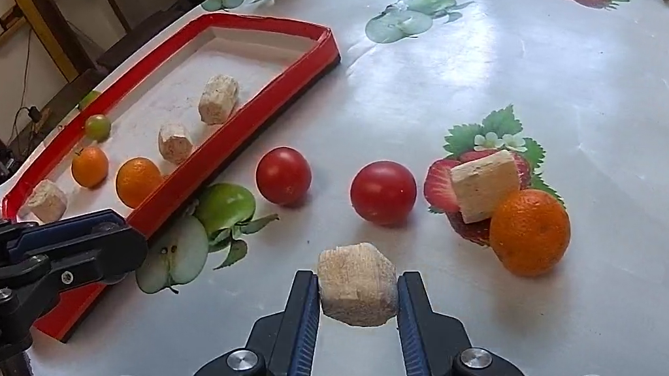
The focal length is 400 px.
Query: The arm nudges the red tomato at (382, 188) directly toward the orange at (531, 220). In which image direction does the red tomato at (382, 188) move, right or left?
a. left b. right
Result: b.
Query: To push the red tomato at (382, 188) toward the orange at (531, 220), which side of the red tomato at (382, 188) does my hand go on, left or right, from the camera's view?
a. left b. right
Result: a.
